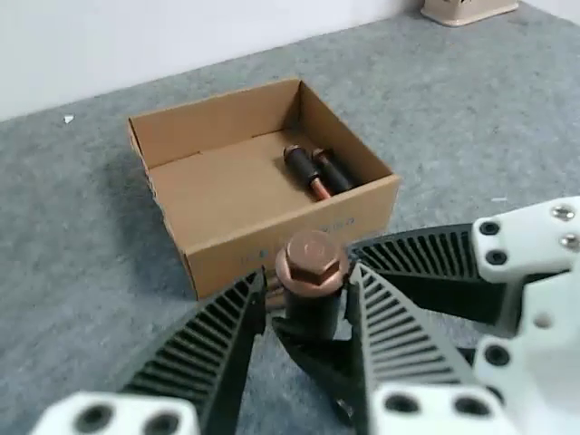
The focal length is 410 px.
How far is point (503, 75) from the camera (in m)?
0.422
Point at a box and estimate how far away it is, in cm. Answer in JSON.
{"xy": [232, 204], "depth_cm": 31.3}
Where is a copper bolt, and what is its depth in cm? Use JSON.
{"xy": [313, 262], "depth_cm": 11.1}
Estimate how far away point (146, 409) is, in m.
0.072
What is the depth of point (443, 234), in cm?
13.2
